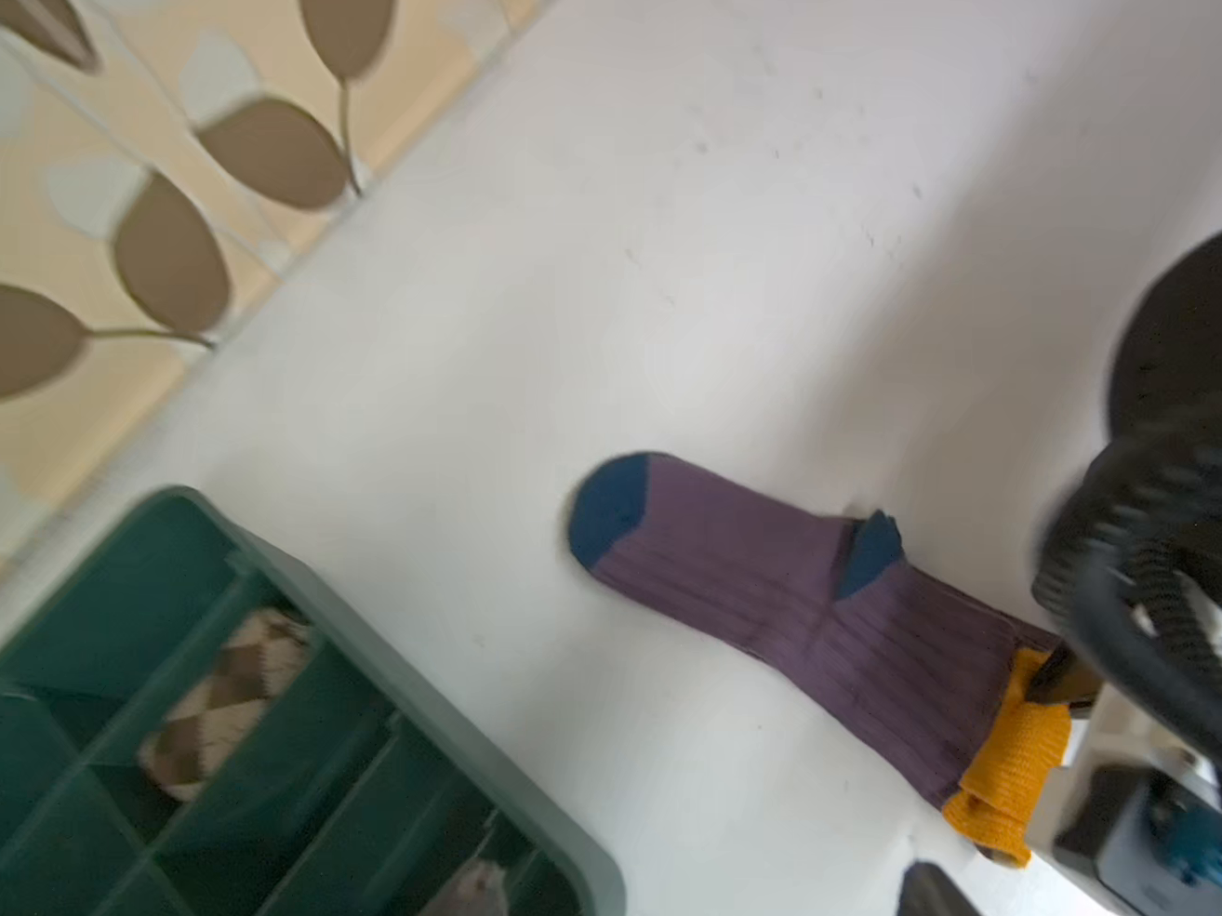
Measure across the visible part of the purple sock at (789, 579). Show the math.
Real size: about 23.7 cm
Edge pixels: (612, 460), (994, 716)
Size in pixels = sqrt((994 - 612)^2 + (716 - 460)^2) = 460 px
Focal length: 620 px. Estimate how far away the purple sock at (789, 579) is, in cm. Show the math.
Distance from the camera = focal length * real size / size in pixels = 620 * 23.7 / 460 = 31.9 cm
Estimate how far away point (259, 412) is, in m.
0.43
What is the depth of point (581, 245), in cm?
43.1
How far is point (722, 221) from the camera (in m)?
0.42
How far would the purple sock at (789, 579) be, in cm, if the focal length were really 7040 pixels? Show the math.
Distance from the camera = focal length * real size / size in pixels = 7040 * 23.7 / 460 = 362.7 cm
